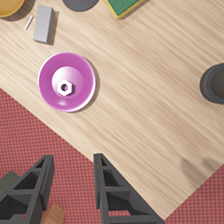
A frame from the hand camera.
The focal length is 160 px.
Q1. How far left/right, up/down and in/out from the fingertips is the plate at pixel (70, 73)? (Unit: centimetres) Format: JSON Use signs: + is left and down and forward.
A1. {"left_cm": 2.6, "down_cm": -0.8, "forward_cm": 30.8}

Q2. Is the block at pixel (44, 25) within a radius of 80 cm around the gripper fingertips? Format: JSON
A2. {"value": true}

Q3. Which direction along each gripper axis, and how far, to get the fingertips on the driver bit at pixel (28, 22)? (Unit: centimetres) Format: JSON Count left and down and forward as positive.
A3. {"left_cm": 12.7, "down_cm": -12.1, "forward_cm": 36.0}

